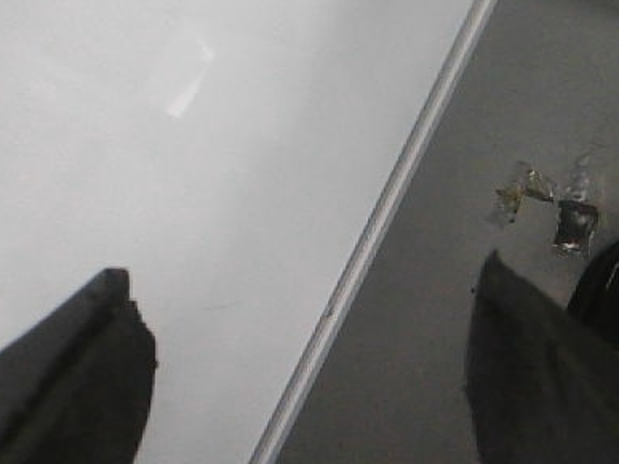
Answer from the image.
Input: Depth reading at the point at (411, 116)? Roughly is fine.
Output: About 43 centimetres.
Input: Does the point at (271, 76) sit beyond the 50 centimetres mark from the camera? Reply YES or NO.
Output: NO.
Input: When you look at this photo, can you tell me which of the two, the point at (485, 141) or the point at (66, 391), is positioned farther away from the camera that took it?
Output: The point at (485, 141).
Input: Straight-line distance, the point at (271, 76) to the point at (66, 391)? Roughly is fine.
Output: About 28 centimetres.
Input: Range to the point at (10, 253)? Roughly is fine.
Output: About 29 centimetres.
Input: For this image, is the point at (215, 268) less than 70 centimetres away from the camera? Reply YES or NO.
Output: YES.
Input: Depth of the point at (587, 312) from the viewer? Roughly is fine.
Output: About 103 centimetres.
